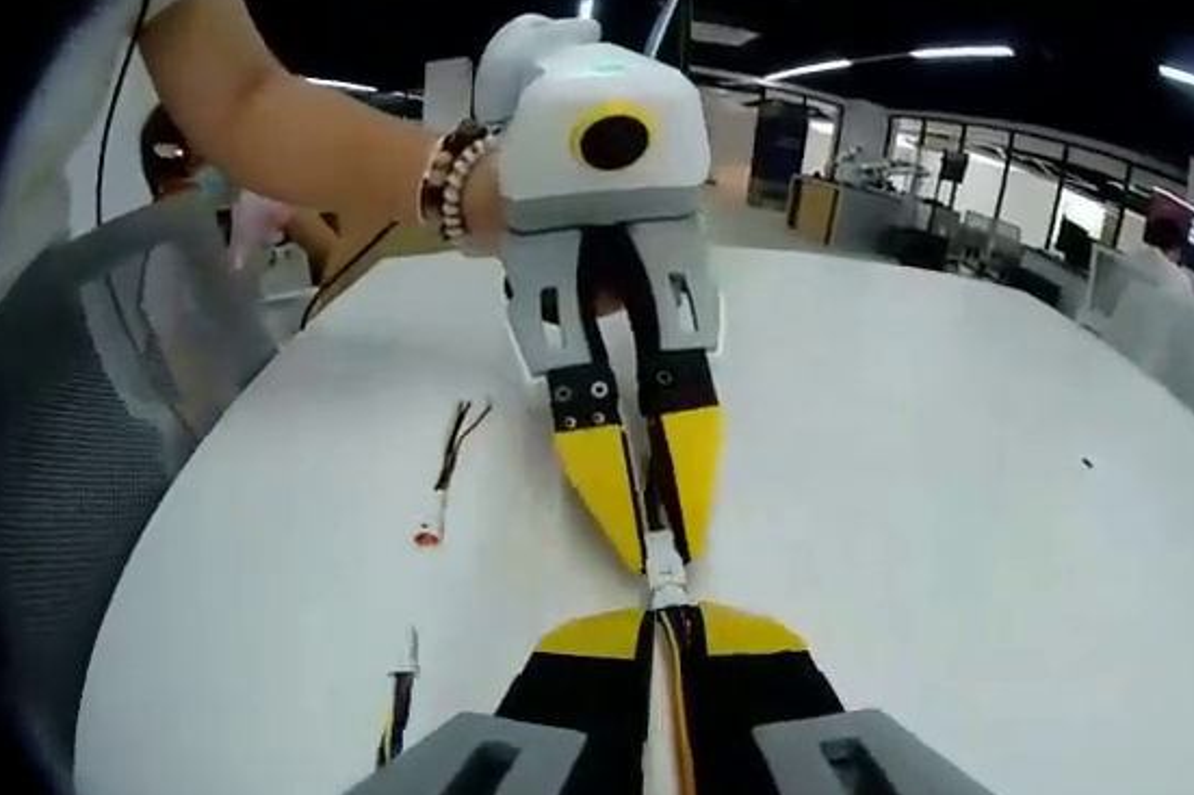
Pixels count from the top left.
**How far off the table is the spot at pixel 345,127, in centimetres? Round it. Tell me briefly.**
Its height is 16cm.

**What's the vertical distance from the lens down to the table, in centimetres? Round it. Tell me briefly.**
The camera is at 13cm.

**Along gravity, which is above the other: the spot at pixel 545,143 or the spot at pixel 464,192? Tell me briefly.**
The spot at pixel 545,143 is higher.

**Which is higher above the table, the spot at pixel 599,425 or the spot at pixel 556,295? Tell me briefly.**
It's the spot at pixel 556,295.

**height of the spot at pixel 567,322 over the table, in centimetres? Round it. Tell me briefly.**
It's 7cm up.

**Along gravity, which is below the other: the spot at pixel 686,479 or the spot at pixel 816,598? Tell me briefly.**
The spot at pixel 816,598 is lower.

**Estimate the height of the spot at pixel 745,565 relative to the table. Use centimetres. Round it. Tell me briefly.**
Its height is 0cm.

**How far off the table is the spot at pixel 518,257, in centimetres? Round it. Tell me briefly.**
Its height is 9cm.

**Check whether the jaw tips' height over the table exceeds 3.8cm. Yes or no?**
no

